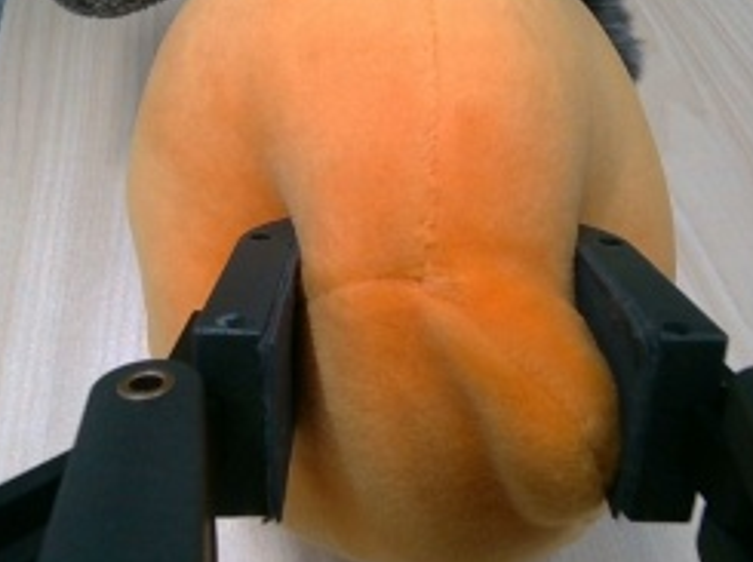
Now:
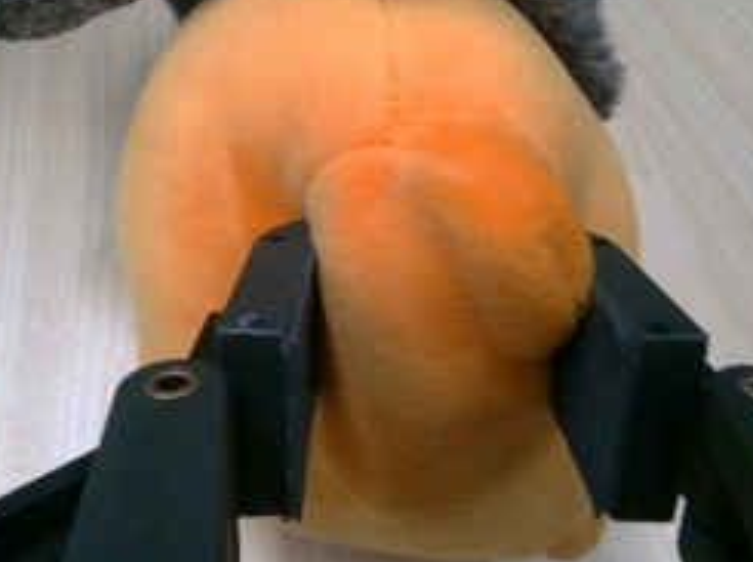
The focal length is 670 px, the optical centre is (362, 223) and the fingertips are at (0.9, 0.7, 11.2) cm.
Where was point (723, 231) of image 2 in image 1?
out of view
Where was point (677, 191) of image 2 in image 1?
[733, 130]
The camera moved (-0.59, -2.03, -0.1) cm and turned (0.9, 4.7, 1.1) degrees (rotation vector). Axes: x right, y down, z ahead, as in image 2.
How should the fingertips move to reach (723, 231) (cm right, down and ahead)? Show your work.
In image 1: out of view, so can't triangulate
Depth ≈ 24.3 cm
Right of the camera = (x - centre x) · depth / focal length = (723 - 362) · 24.3 / 670 = 13.1 cm
Down from the camera = (y - centre y) · depth / focal length = (231 - 223) · 24.3 / 670 = 0.3 cm
From the fingertips = (right, down, depth) - fingertips = (13.1, 0.3, 24.3) - (0.9, 0.7, 11.2) = (12.2, -0.4, 13.1) cm
Between the fingers? no
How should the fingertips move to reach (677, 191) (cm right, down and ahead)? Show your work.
In image 1: (733, 130)
Lens distortion: small
With the camera's turn undone = (733, 130) rotated by (-0.9, -4.7, -1.1) degrees = (662, 138)
Disparity in y = 138 - 191 = -53 px
Pixels from centre = 138 - 223 = -85 px
Depth = (focal length · move down - pixels from centre · move ahead) / disparity = (670 · (-2.03) - (-85) · (-0.1)) / (-53) = (-1360.1 - 8.5) / (-53) = -1368.6 / (-53) = 25.8 cm
Right of the camera = (x - centre x) · depth / focal length = (677 - 362) · 25.8 / 670 = 12.1 cm
Down from the camera = (y - centre y) · depth / focal length = (191 - 223) · 25.8 / 670 = -1.2 cm
From the fingertips = (right, down, depth) - fingertips = (12.1, -1.2, 25.8) - (0.9, 0.7, 11.2) = (11.2, -1.9, 14.6) cm
Between the fingers? no
